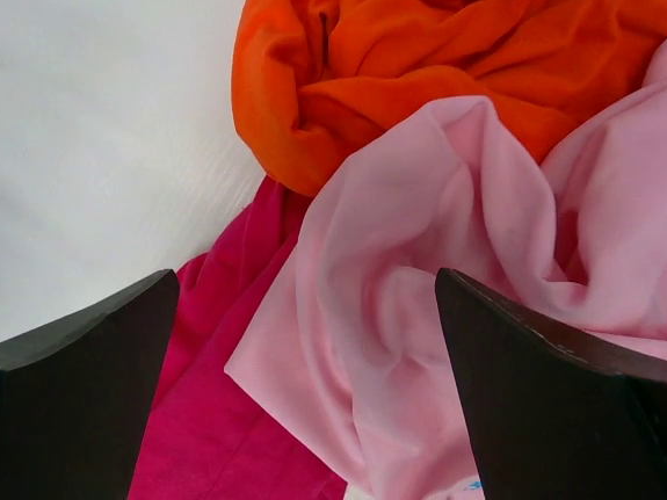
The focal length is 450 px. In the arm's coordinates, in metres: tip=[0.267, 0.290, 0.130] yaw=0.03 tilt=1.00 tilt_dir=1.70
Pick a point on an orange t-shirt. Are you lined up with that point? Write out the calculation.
Orange t-shirt: at (551, 29)
Going straight down, the gripper lands at: (320, 280)
Gap right in the image ≈ 0.118 m
Gap up in the image ≈ 0.133 m
Image right, in the arm's axes = (cos(yaw), sin(yaw)) = (cos(0.03), sin(0.03)) = (1.000, 0.030)
Image up, in the arm's axes = (-sin(yaw), cos(yaw)) = (-0.030, 1.000)
Move = gap right · image right + gap up · image up = 0.118 · (1.000, 0.030) + 0.133 · (-0.030, 1.000) = (0.114, 0.137) m
New position = tip + move = (0.267, 0.290) + (0.114, 0.137) = (0.381, 0.427) m
Distance to move = √(0.114² + 0.137²) = 0.178 m
Lined up (within 0.02 m)? 0.178 ≥ 0.02, so no
